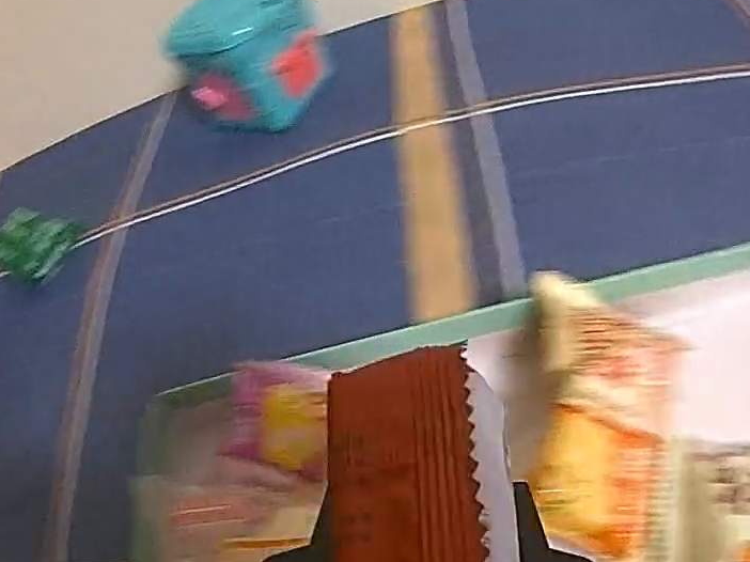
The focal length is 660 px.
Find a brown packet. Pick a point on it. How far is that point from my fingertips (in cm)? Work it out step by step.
Where the fingertips would meet: at (423, 507), depth ≈ 12.9 cm
Brown packet: at (408, 515), depth ≈ 8.5 cm
Forward = object depth − fingertip depth = 8.5 − 12.9 = -4.4 cm
Right of the fingertips ≈ -0.2 cm
Down from the fingertips ≈ -1.1 cm
Distance = √(forward² + right² + down²) = √((-4.4)² + (-0.2)² + (-1.1)²) = 4.5 cm
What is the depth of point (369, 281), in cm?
32.2
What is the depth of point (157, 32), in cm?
46.1
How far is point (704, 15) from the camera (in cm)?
37.5
